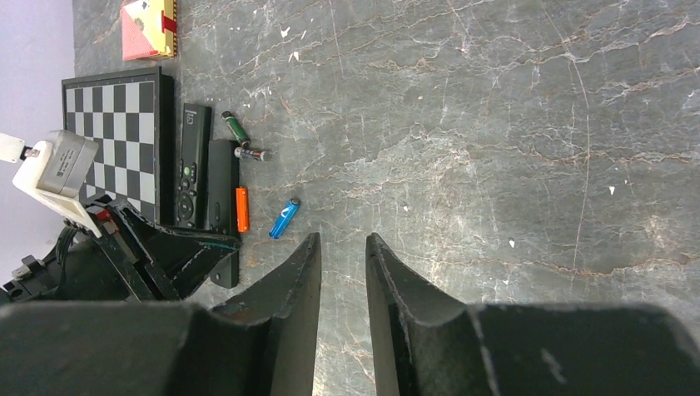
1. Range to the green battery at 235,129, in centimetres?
About 34.3 cm from the camera.
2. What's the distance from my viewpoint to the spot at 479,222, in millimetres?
I'd say 224 mm.
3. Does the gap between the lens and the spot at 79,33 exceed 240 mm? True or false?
True
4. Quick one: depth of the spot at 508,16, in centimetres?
Estimated at 20.6 cm.
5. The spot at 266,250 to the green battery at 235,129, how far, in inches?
About 4.7 in, straight-line.
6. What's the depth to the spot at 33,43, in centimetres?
Roughly 60.3 cm from the viewpoint.
